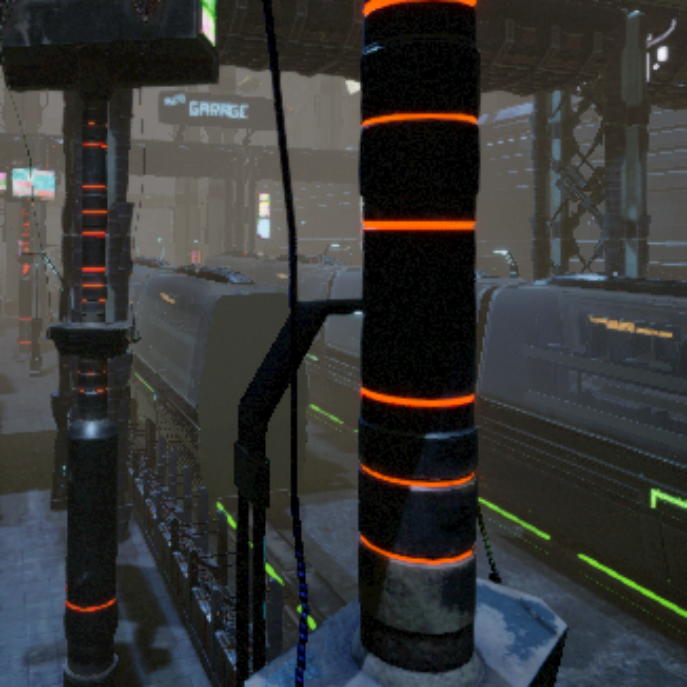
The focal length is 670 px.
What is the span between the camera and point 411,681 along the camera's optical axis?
1.66 m

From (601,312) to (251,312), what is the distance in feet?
84.1

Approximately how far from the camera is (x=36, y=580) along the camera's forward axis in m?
11.9

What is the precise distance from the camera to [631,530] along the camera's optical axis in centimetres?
1415

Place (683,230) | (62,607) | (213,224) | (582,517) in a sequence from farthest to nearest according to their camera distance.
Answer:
(213,224), (683,230), (582,517), (62,607)

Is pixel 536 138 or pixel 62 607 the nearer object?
pixel 62 607

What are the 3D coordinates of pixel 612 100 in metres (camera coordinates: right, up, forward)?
(6.86, 6.43, 17.97)

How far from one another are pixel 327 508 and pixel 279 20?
12.3 m

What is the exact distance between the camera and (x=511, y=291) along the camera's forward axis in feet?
57.0

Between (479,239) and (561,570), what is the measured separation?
3082 cm

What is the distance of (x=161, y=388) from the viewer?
1889cm

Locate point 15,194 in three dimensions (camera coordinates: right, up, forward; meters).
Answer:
(-15.46, 6.95, 29.18)

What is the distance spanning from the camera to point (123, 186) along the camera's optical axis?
12.5 metres

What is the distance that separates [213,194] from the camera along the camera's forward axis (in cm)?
5277

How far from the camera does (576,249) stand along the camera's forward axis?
21107 millimetres

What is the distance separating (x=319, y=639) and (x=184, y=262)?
2516 inches

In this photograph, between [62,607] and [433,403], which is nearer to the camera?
[433,403]

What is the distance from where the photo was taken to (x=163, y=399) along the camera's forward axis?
18719 millimetres

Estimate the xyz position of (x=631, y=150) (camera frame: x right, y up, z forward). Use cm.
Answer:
(750, 527, 1871)

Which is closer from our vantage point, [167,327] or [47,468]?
[47,468]

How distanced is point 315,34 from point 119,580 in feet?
37.3

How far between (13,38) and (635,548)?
535 inches

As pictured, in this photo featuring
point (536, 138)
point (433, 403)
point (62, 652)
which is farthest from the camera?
point (536, 138)
